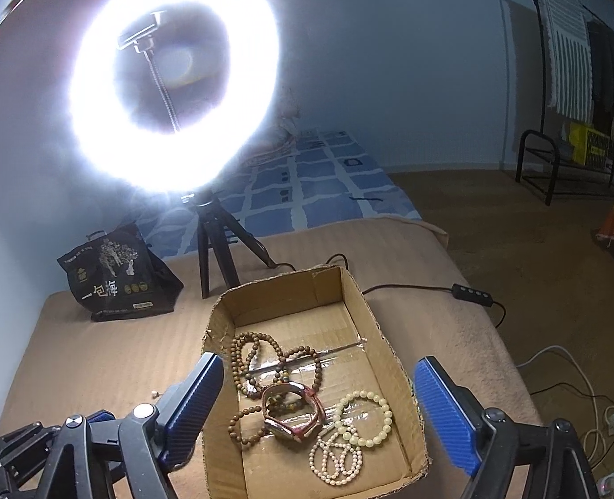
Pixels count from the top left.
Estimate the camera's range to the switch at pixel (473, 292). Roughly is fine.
34 centimetres.
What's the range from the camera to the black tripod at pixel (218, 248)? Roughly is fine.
34 centimetres.
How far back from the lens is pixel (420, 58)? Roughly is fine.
122 centimetres.
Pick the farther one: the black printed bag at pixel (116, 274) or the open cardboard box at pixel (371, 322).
The black printed bag.
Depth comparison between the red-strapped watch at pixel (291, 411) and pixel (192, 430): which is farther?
The red-strapped watch at pixel (291, 411).
